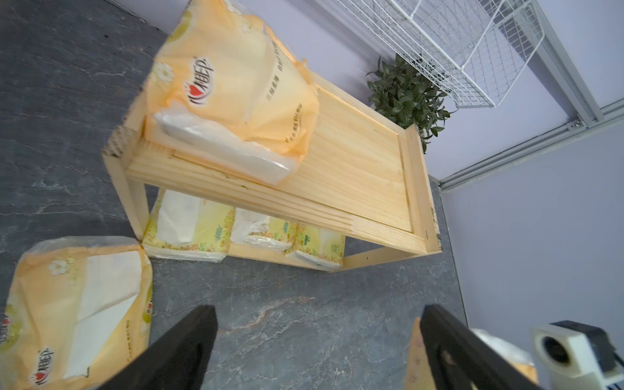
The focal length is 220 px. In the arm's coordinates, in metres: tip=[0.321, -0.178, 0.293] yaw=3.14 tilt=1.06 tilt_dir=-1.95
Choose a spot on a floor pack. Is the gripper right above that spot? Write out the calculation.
Floor pack: pixel (67, 304)
Where the gripper would land: (204, 314)
Offset right in the image ≈ -0.134 m
Offset up in the image ≈ 0.009 m
Image right, in the arm's axes = (cos(yaw), sin(yaw)) = (cos(3.14), sin(3.14)) = (-1.000, 0.002)
Image up, in the arm's axes = (-sin(yaw), cos(yaw)) = (-0.002, -1.000)
Move = offset right × image right + offset up × image up = -0.134 × (-1.000, 0.002) + 0.009 × (-0.002, -1.000) = (0.134, -0.009) m
Target = tip + move = (0.321, -0.178) + (0.134, -0.009) = (0.455, -0.187) m
Length of the move = √(0.134² + (-0.009)²) = 0.134 m
Lined up (within 0.02 m)? 0.134 ≥ 0.02, so no
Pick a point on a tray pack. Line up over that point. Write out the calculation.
Tray pack: pixel (229, 84)
Where the gripper would land: (204, 314)
Offset right in the image ≈ -0.053 m (measured in the arm's xy plane; from this camera angle, the point appears right of the landing spot)
Offset up in the image ≈ 0.122 m
Image right, in the arm's axes = (cos(yaw), sin(yaw)) = (cos(3.14), sin(3.14)) = (-1.000, 0.002)
Image up, in the arm's axes = (-sin(yaw), cos(yaw)) = (-0.002, -1.000)
Move = offset right × image right + offset up × image up = -0.053 × (-1.000, 0.002) + 0.122 × (-0.002, -1.000) = (0.053, -0.122) m
Target = tip + move = (0.321, -0.178) + (0.053, -0.122) = (0.374, -0.300) m
Length of the move = √(0.053² + (-0.122)²) = 0.133 m
Lined up already (within 0.02 m)? 0.133 ≥ 0.02, so no
